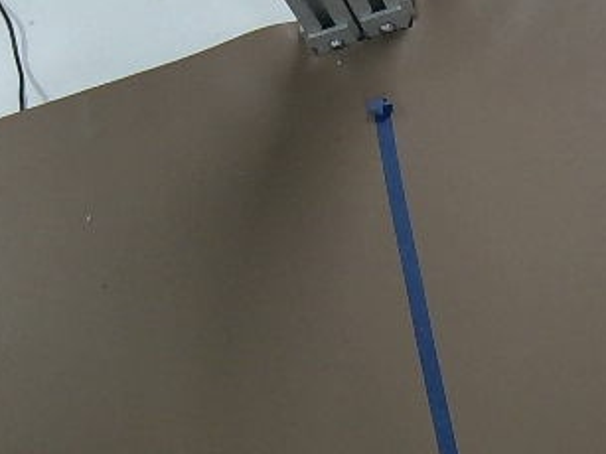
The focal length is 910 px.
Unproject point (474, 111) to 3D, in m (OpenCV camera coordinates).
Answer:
(0.102, -0.068, 0.544)

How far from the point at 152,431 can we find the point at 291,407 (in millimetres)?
91

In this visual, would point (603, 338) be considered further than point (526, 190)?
No

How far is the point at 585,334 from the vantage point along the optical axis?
485 mm

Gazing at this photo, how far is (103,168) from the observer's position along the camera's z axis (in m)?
0.621

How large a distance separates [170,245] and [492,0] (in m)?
0.250

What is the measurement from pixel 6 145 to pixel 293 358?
27.0 centimetres

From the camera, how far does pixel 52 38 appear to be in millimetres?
777

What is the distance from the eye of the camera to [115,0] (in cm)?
75.8

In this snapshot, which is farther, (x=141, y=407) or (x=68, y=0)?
(x=68, y=0)

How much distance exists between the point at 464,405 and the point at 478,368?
0.073ft

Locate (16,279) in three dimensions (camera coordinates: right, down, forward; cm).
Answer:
(-19.2, 3.6, 62.0)

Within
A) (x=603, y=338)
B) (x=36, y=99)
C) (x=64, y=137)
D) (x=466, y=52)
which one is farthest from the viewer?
(x=36, y=99)

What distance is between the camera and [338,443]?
1.683ft

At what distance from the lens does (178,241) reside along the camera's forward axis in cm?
58.6

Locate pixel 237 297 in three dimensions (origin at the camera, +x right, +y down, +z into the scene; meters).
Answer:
(-0.040, 0.043, 0.561)

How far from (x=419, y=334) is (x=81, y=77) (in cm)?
38.6

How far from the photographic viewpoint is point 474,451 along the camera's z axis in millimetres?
486

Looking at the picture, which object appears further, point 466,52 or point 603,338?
point 466,52

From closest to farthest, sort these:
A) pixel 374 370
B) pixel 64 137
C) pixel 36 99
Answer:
1. pixel 374 370
2. pixel 64 137
3. pixel 36 99

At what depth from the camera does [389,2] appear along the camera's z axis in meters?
0.553

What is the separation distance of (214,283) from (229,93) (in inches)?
4.99

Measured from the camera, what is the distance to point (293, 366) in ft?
1.757
